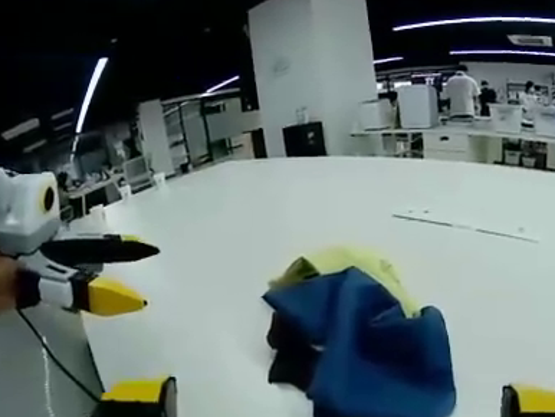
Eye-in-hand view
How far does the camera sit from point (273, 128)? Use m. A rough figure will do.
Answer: Approx. 3.41 m
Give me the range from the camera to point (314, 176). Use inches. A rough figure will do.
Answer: Approx. 42 in
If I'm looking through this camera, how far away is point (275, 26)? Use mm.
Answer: Approx. 2977 mm
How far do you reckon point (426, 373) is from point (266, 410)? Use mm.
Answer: Approx. 138 mm
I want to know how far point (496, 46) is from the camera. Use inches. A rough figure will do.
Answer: Approx. 169 in
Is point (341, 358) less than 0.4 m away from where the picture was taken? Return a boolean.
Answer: True
